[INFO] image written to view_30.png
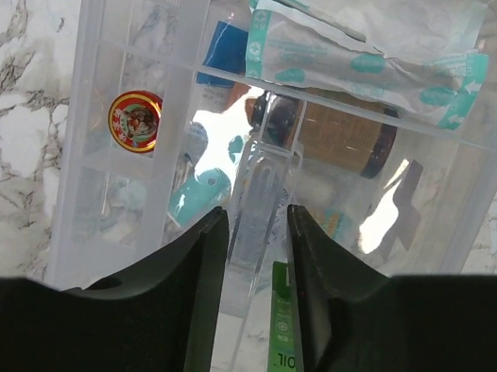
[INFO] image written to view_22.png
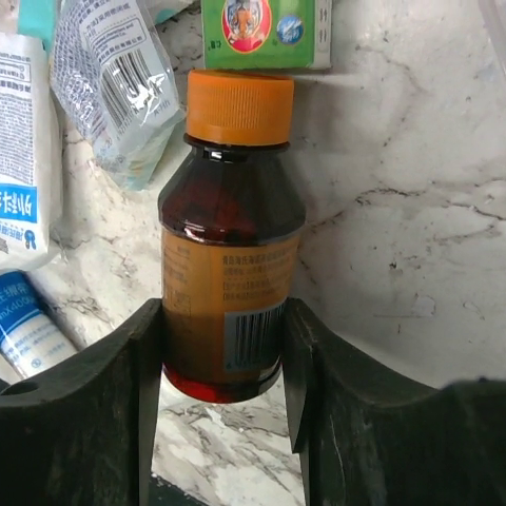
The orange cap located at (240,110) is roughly 1.7 cm across.
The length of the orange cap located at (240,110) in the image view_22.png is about 2.7 cm.
